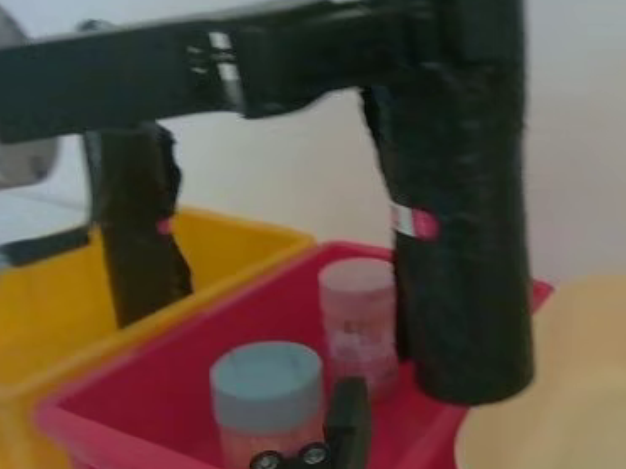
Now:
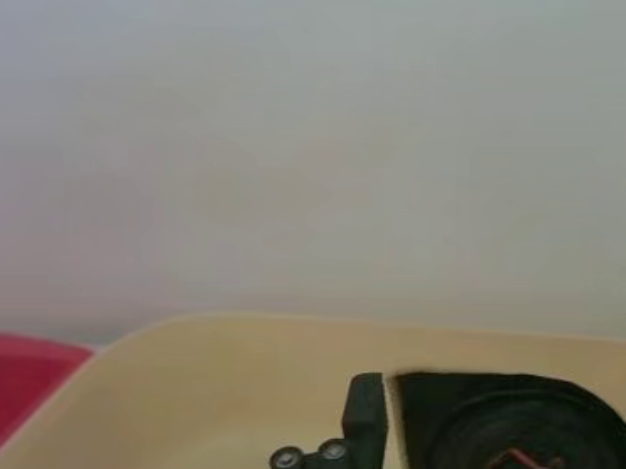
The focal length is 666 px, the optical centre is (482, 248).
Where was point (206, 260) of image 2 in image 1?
[596, 248]
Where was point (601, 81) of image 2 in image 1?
out of view
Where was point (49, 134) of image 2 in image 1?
hidden
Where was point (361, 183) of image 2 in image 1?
out of view
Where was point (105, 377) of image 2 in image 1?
[562, 303]
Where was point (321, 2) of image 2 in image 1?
out of view
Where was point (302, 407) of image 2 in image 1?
out of view
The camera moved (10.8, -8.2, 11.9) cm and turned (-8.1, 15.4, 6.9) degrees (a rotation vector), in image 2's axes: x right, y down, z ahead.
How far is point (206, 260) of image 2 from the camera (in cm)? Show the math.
Match in image 1: (596, 248)
Lens distortion: small
Without the rotation = (596, 248) rotated by (8.1, -15.4, -6.9) degrees = (409, 150)
Disparity in x = 409 − 206 = 203 px
Pixels from centre = 409 − 482 = -73 px
Depth = (focal length × move right − pixels from centre × move ahead) / disparity = (666 × 10.8 − (-73) × 11.9) / 203 = (7192.8 − (-868.7)) / 203 = 8061.5 / 203 = 39.7 cm
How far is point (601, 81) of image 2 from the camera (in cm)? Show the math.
Match in image 1: out of view, so can't triangulate
Depth ≈ 30.7 cm
